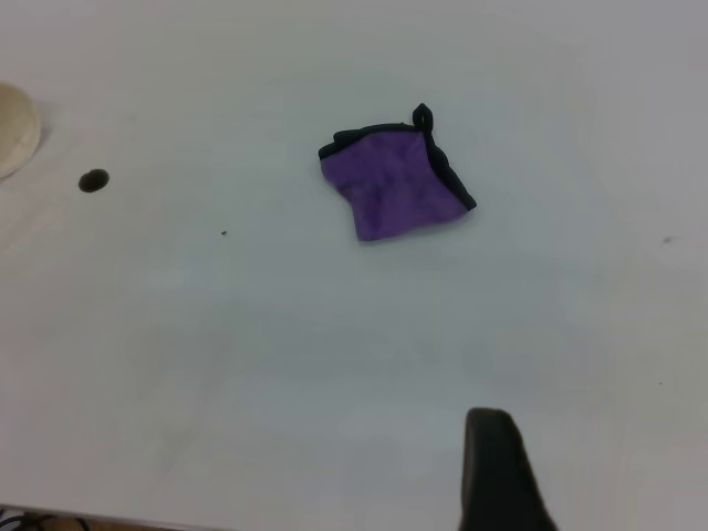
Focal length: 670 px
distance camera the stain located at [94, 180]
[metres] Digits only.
0.636
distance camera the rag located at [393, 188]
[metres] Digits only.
0.593
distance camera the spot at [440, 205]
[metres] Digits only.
0.580
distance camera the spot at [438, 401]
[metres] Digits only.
0.492
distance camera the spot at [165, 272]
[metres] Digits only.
0.573
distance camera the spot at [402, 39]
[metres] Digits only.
0.709
